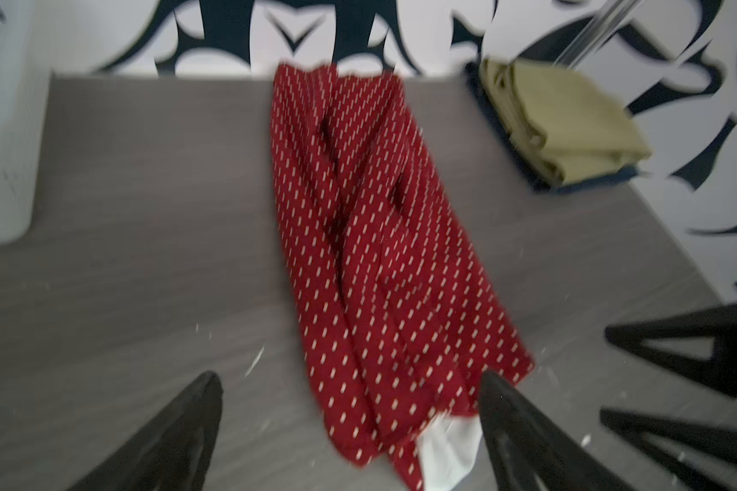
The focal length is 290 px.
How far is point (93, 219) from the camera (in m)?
0.263
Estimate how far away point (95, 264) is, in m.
0.248
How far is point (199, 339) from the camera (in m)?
0.243
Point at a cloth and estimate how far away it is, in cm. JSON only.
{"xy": [405, 325], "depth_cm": 23.9}
